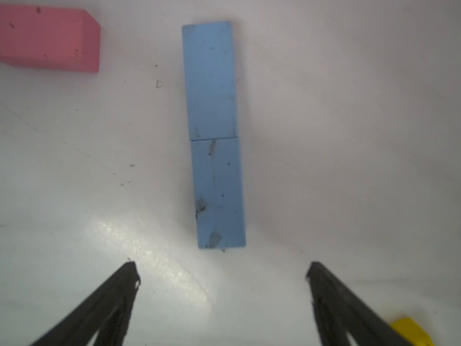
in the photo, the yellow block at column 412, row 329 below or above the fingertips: below
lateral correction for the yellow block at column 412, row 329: right: 4.8 inches
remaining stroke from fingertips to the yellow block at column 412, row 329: 0.2 inches
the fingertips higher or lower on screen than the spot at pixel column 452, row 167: lower
